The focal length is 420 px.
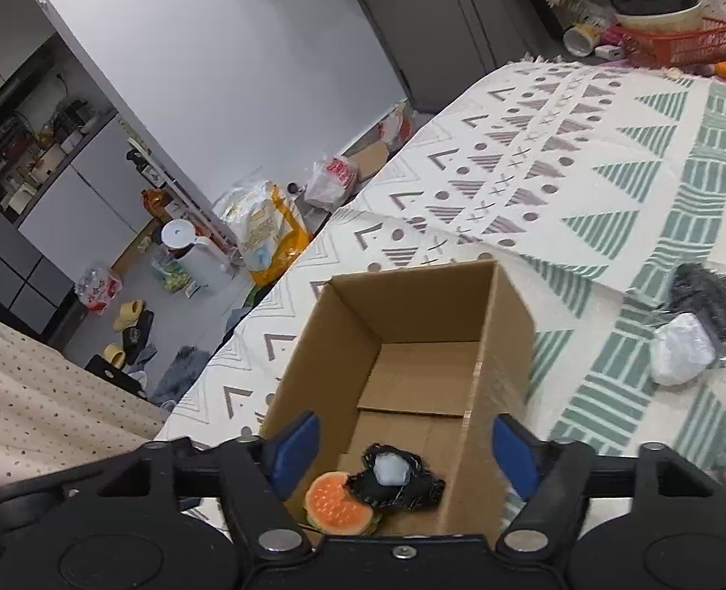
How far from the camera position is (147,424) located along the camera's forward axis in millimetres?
754

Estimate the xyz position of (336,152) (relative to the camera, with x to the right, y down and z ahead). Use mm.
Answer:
(-109, -544, 1538)

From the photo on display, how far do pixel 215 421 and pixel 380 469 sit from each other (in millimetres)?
259

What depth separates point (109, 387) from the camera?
0.77 meters

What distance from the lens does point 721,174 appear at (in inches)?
11.57

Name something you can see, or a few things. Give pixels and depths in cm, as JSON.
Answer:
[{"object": "open cardboard box", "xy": [331, 341], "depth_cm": 34.8}, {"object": "bed cover", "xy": [645, 172], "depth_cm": 35.0}, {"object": "orange burger plush", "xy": [334, 502], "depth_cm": 27.8}]

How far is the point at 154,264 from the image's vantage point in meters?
1.69

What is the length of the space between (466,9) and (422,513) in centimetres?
137.4

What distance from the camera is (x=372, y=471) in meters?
0.27

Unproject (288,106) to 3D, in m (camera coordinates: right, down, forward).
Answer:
(-0.272, -0.663, 1.358)

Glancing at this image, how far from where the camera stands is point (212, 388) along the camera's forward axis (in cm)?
47.8

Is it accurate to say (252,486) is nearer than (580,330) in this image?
Yes

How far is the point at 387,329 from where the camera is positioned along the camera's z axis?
376 mm

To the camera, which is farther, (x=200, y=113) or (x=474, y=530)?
(x=200, y=113)

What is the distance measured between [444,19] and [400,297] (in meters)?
1.28

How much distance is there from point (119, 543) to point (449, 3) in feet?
4.86

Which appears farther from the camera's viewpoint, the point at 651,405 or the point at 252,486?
the point at 651,405

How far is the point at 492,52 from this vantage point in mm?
1163
